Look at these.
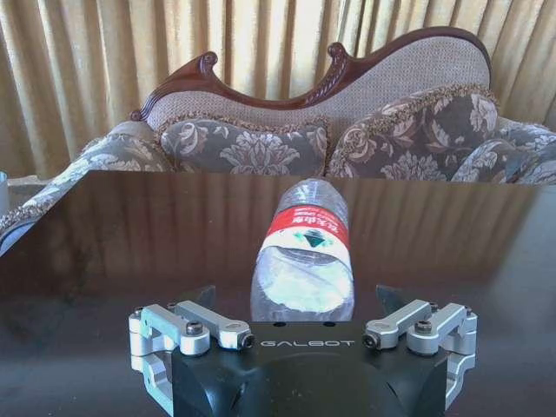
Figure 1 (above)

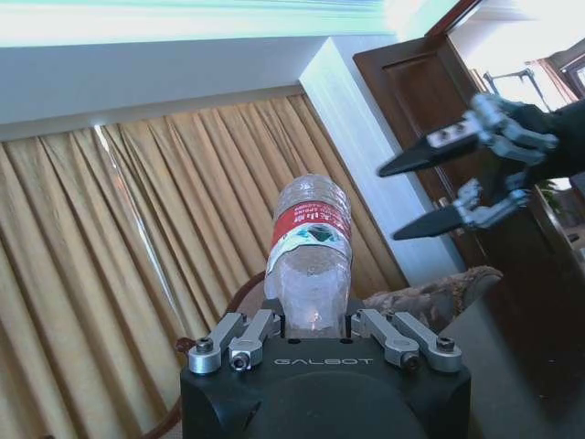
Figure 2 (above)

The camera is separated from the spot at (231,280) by 93 inches.
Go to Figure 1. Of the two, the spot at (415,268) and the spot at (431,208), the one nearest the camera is the spot at (415,268).
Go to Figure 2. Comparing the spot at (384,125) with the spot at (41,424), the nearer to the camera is the spot at (41,424).
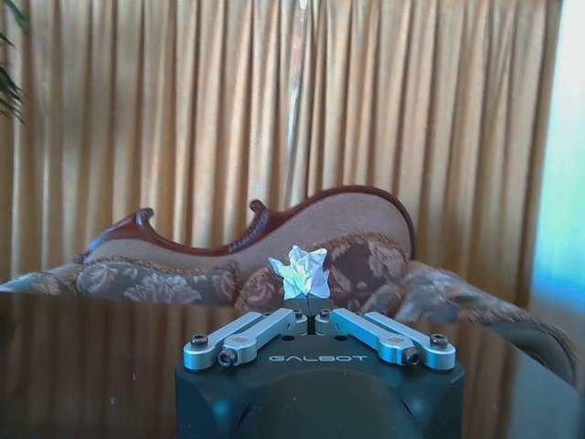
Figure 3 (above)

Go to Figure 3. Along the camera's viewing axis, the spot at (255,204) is 71 inches out.
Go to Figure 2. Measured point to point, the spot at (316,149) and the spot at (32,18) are 81 inches apart.
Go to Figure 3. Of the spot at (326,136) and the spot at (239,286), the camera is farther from the spot at (326,136).
